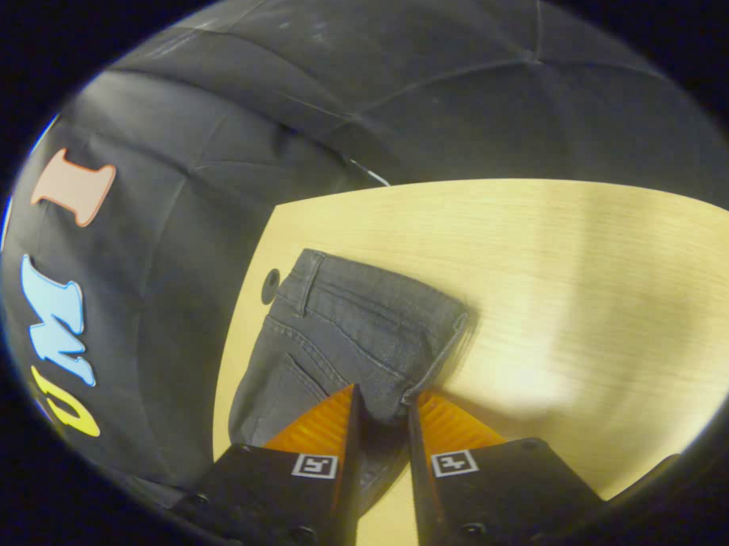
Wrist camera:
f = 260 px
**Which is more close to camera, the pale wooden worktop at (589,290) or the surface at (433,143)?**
The pale wooden worktop at (589,290) sits closer.

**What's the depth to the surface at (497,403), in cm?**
The surface at (497,403) sits about 10.3 centimeters away.

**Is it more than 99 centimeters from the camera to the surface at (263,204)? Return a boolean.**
False

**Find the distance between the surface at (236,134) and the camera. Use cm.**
Close to 47.5 centimeters.

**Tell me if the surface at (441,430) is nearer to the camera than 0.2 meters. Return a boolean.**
True

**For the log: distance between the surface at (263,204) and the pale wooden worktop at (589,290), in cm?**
Straight line: 64.4 centimeters.

